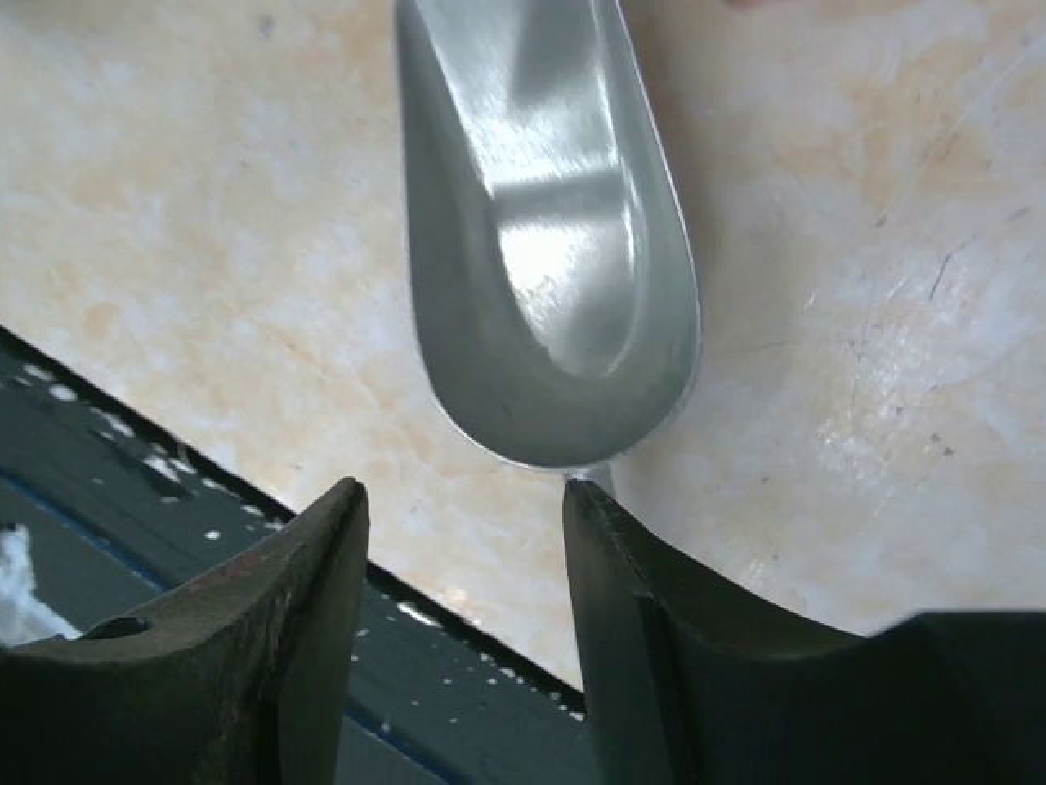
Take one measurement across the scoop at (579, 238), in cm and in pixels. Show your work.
Physical size ≈ 8.3 cm
Edge pixels: (409, 248), (685, 233)
Size in the image = √((685 - 409)² + (248 - 233)²) = 276 px
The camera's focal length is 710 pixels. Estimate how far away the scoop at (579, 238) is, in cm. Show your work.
Distance from the camera = focal length × physical size / size in the image = 710 × 8.3 / 276 = 21.4 cm
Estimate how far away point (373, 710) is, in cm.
29.2
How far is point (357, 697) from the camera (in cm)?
29.4
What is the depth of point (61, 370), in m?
0.315
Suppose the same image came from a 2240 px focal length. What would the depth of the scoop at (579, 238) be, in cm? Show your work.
Distance from the camera = focal length × physical size / size in the image = 2240 × 8.3 / 276 = 67.4 cm
